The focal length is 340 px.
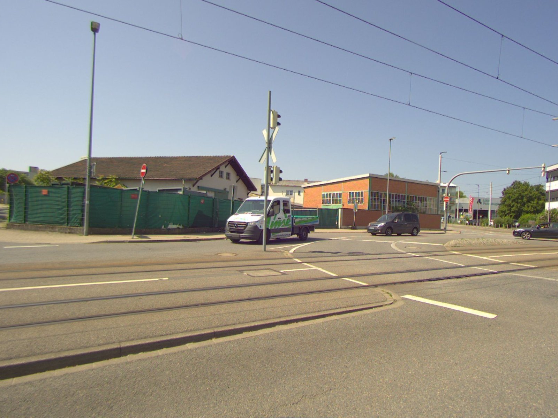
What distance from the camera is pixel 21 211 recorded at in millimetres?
17340

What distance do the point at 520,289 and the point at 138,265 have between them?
830 cm

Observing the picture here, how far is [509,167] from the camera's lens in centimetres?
3366

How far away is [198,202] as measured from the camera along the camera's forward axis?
67.9 ft

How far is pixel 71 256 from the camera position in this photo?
32.7 feet

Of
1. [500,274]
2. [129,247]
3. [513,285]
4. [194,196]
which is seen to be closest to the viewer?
[513,285]

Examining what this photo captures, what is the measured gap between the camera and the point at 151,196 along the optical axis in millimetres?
18046

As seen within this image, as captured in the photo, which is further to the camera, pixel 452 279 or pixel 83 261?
pixel 83 261

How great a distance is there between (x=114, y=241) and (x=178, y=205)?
5.31m

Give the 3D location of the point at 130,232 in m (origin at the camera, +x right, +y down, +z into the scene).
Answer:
(-6.61, 0.99, 15.52)

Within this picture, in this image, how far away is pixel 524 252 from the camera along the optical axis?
1407 centimetres

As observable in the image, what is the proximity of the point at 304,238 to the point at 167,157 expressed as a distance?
27.8m

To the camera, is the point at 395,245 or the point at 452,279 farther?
the point at 395,245

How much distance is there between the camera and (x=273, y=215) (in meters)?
16.7

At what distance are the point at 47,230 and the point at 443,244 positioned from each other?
19121 millimetres

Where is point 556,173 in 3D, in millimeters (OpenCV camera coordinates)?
(46915, -5836, 56745)

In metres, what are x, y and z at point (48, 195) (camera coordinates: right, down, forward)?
(-11.11, -0.62, 16.95)

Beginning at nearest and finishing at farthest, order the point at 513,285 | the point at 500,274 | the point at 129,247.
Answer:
the point at 513,285 < the point at 500,274 < the point at 129,247

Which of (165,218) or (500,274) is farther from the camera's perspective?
(165,218)

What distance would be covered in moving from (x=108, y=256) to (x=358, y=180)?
3183 centimetres

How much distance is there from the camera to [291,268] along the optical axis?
8335mm

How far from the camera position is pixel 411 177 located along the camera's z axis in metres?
40.9

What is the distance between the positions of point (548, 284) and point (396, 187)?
111 feet
